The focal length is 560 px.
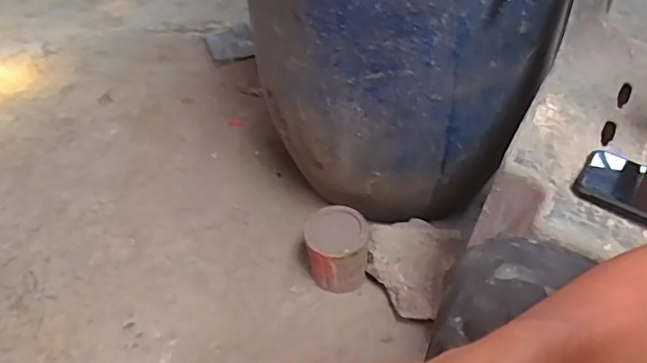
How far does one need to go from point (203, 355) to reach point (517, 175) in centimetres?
56.7

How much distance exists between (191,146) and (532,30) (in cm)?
74.9

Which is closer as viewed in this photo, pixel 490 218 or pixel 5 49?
pixel 490 218

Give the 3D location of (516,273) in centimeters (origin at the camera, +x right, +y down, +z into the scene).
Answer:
(13.7, 6.5, 39.5)

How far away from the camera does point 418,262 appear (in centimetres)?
86.7

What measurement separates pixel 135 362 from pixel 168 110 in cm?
61.8

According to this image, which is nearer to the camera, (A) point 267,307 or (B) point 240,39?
(A) point 267,307

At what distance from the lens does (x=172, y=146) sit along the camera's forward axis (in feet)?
3.873

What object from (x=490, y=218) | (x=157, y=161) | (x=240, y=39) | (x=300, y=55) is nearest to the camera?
(x=490, y=218)

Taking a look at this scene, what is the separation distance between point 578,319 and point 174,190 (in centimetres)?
93.2

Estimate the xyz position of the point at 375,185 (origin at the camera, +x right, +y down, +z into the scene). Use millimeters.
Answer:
(81, 6, 870)

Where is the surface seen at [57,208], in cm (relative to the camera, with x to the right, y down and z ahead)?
(-51.9, 5.2, 108.6)

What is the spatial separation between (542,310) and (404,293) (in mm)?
583

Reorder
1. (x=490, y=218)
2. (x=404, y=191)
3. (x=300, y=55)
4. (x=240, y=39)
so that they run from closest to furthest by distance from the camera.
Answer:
(x=490, y=218) → (x=300, y=55) → (x=404, y=191) → (x=240, y=39)

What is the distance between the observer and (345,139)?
2.654 ft

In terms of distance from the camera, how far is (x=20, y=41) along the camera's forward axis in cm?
148.2

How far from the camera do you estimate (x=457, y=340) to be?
415 millimetres

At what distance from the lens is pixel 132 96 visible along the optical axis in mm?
1319

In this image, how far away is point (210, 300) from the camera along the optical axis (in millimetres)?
927

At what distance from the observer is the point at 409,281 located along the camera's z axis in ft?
2.849

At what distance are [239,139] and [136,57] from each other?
40.4 cm

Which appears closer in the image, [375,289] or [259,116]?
[375,289]

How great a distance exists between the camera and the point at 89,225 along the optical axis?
41.74 inches
